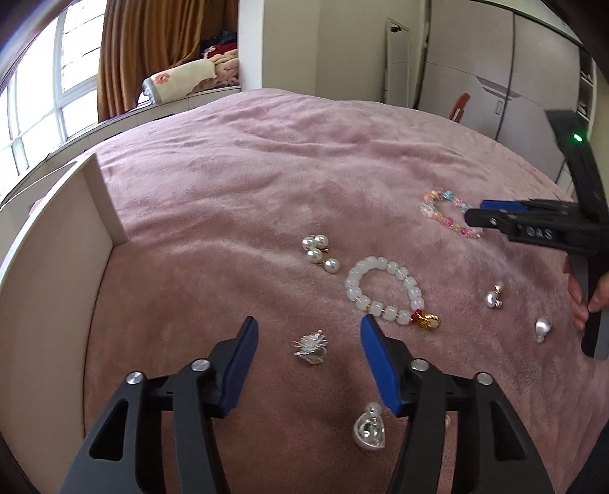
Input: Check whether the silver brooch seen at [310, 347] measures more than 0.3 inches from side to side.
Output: yes
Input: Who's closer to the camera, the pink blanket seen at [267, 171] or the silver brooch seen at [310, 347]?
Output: the silver brooch
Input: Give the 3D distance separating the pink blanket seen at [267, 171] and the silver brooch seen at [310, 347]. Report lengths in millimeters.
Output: 217 millimeters
